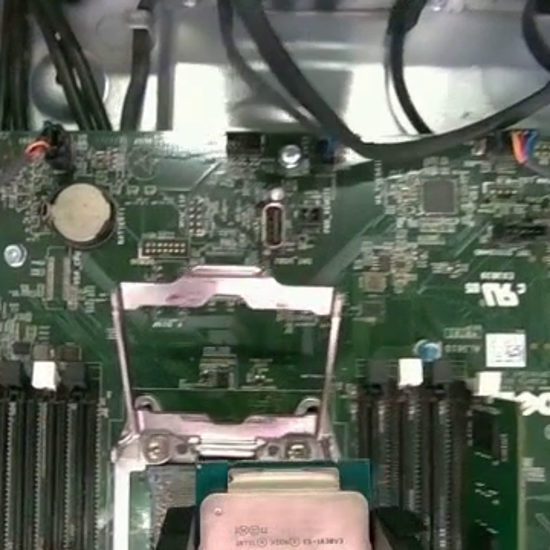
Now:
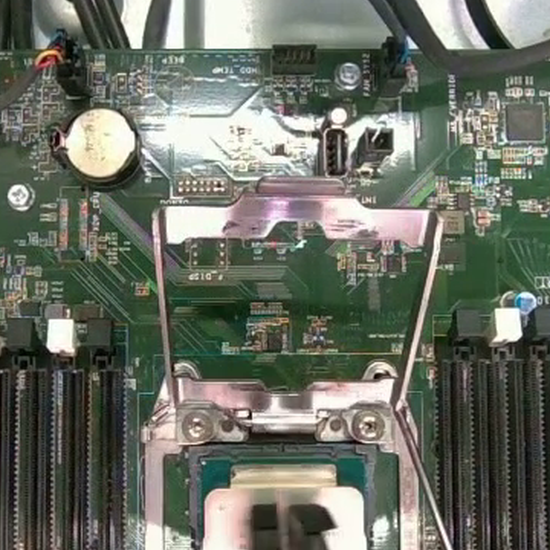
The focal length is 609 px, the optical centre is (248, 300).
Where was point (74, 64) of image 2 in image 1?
[59, 149]
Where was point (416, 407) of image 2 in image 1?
[341, 436]
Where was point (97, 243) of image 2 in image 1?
[77, 295]
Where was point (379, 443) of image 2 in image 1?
hidden
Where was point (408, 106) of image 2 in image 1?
[341, 181]
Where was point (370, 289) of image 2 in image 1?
[304, 336]
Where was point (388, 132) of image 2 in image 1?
[318, 208]
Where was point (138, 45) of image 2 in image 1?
[116, 122]
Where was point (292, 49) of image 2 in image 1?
[243, 135]
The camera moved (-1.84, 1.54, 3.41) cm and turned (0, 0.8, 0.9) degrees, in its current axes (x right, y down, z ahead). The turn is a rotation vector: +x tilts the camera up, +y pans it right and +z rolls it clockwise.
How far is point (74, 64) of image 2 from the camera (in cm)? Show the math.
In image 1: (59, 149)
Lens distortion: small
With the camera's turn undone = (59, 149) rotated by (0, -0.8, -0.9) degrees = (47, 151)
Shift in y = 151 - 64 = 87 px
Pixels from centre = 151 - 300 = -149 px
Depth = (focal length * move down - pixels from centre * move ahead) / shift = (609 * 1.54 - (-149) * 3.41) / 87 = (937.86 - (-508.09)) / 87 = 1445.95 / 87 = 16.6 cm
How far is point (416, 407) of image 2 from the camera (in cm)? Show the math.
In image 1: (341, 436)
Lens distortion: small
With the camera's turn undone = (341, 436) rotated by (0, -0.8, -0.9) degrees = (334, 434)
Shift in x = 334 - 416 = -82 px
Pixels from centre = 334 - 248 = 86 px
Depth = (focal length * move right - pixels from centre * move ahead) / shift = (609 * (-1.84) - 86 * 3.41) / (-82) = (-1120.56 - 293.26) / (-82) = -1413.82 / (-82) = 17.2 cm
